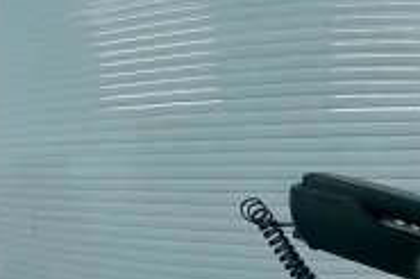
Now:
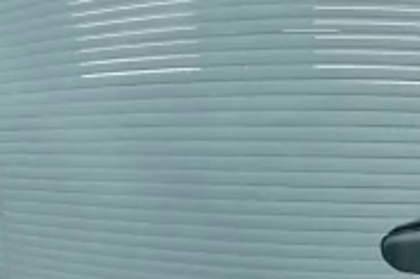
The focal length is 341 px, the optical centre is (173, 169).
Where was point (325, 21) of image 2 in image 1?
[331, 55]
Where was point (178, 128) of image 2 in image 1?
[199, 156]
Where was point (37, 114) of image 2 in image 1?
[70, 145]
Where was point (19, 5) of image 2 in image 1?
[50, 45]
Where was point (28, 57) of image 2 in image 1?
[60, 93]
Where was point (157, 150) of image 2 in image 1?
[181, 177]
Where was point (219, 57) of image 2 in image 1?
[234, 92]
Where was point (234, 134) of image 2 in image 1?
[250, 162]
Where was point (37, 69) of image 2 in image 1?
[69, 103]
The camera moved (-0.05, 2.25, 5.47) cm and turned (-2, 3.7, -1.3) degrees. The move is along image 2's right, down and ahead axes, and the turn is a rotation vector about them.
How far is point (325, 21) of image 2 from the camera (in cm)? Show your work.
Match in image 1: (331, 55)
Lens distortion: too large to triangulate
Depth by eye ≈ 44.3 cm
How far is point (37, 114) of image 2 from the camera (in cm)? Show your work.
Match in image 1: (70, 145)
Lens distortion: too large to triangulate
Depth by eye ≈ 57.4 cm
